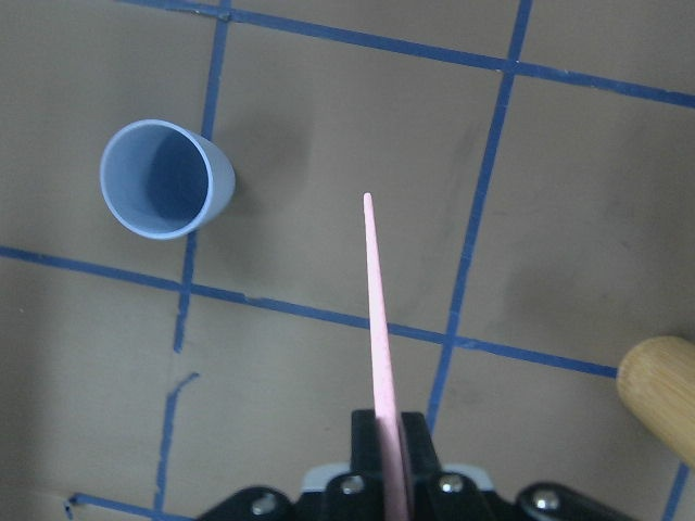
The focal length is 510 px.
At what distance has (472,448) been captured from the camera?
1.567ft

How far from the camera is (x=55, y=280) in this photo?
477mm

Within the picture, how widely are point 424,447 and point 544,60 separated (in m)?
0.38

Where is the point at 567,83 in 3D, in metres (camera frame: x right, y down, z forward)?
(0.180, -0.147, 0.418)

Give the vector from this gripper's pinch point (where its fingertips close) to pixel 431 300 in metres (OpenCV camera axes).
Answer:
(0.062, -0.022, 0.296)

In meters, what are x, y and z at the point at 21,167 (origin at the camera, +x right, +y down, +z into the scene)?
(-0.301, -0.085, 0.460)

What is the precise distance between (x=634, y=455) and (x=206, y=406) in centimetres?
40.6

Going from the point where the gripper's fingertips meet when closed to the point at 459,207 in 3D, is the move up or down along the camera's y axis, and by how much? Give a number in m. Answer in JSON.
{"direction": "up", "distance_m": 0.104}

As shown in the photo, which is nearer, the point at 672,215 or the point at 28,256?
the point at 672,215

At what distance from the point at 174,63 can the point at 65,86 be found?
3.99 inches

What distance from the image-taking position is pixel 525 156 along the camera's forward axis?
0.43m

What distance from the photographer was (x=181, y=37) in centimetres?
43.1

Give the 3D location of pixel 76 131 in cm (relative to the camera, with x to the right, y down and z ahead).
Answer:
(-24.5, -11.5, 45.1)

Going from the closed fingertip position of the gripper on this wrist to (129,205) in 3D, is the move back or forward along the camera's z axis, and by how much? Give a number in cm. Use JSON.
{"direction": "forward", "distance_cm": 21.1}

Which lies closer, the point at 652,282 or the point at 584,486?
the point at 652,282

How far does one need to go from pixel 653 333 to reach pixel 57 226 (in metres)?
0.55

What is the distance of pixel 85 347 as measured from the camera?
1.595 ft

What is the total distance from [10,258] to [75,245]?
6.7cm

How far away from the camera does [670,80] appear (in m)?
0.41

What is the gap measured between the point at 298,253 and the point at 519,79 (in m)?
0.24

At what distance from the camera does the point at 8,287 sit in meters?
0.48

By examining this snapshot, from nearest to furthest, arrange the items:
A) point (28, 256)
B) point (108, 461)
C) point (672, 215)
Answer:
point (672, 215) → point (28, 256) → point (108, 461)

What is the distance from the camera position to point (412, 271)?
0.45 meters

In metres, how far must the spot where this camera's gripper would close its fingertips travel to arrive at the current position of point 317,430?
0.34

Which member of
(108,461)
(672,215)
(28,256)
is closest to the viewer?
(672,215)

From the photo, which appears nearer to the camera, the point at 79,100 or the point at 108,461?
the point at 79,100

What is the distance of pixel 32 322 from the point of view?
48.5cm
